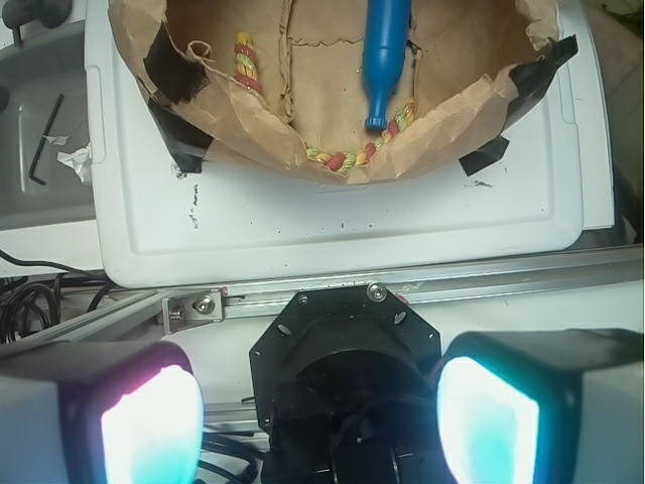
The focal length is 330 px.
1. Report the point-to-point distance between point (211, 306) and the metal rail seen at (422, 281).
6.8 in
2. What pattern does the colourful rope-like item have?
It has a twisted pattern of red, yellow and green strands.
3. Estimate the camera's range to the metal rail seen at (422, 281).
10.4 in
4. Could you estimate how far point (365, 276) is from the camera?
10.4 in
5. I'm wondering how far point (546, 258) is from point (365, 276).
5.9 in
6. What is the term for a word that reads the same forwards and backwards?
A palindrome
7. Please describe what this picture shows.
The picture shows a robot's workspace with a brown paper bag holding a blue bottle-shaped object and a colourful twisted rope, resting on a white plastic lid beyond a metal rail, with two glowing gripper fingers in the foreground.
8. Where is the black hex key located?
The black hex key is lying in the grey tray on the left.
